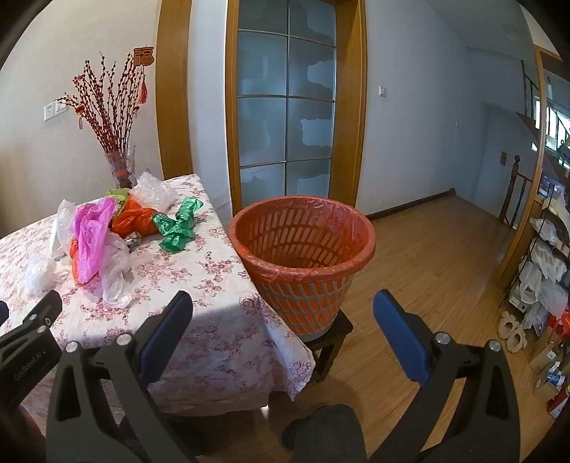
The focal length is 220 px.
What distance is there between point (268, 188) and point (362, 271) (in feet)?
3.067

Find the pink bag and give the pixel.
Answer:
(91, 232)

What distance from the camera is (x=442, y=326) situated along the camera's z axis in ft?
3.095

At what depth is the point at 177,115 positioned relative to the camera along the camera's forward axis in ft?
2.853

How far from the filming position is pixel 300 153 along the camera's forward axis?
166.2cm

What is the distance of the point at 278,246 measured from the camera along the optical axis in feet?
1.852

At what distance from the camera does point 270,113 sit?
4.578 ft

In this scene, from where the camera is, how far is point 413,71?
55.51 inches

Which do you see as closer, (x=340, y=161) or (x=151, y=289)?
(x=151, y=289)

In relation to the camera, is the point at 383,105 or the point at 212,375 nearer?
the point at 212,375

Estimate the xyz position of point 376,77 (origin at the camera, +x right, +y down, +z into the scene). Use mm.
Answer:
(739, -1228, 1296)

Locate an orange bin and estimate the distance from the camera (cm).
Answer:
(303,256), 59.6 cm

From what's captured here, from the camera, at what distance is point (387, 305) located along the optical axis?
0.294 feet

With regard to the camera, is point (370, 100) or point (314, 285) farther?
point (370, 100)

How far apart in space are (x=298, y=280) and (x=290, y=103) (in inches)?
59.65

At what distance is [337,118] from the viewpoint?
62.76 inches

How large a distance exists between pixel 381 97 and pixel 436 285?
59.63 inches

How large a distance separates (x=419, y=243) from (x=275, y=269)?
6.074 ft

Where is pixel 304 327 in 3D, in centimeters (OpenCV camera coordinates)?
(4.4, 19.8, 42.7)

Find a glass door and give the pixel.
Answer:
(285, 107)
